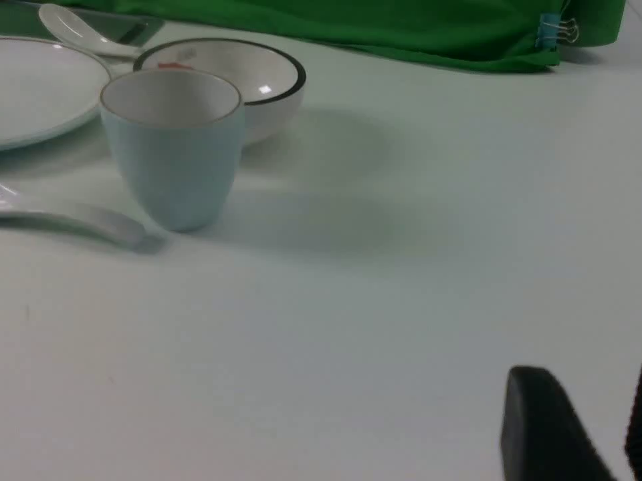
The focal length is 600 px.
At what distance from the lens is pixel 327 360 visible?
29.0 centimetres

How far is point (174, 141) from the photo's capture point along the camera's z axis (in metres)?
0.310

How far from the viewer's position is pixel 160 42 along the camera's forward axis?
1.890 ft

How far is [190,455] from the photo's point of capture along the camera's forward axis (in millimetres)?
247

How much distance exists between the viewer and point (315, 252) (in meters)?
0.350

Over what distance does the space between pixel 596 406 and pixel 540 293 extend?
7.7cm

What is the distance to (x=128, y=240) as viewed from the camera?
1.115ft

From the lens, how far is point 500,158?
0.458 meters

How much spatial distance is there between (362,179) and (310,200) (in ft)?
0.150

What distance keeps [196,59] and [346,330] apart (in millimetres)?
236

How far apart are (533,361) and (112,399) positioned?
199 millimetres

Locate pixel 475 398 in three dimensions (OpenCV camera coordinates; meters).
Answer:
(0.073, 0.074, 0.280)

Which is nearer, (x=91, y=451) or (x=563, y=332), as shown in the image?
(x=91, y=451)

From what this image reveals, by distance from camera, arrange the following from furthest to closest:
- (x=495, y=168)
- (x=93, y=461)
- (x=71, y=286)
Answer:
(x=495, y=168), (x=71, y=286), (x=93, y=461)

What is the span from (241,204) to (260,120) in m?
0.054

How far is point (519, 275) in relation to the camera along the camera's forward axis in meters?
0.352

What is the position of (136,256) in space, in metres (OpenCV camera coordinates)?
(-0.099, 0.009, 0.334)

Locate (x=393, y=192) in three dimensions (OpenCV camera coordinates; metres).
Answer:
(0.049, -0.032, 0.406)

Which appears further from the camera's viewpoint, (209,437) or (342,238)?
(342,238)

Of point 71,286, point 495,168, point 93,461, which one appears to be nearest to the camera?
point 93,461

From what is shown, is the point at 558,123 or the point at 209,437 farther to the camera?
the point at 558,123

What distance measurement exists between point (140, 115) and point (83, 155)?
0.219 feet

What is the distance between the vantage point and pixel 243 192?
0.389m
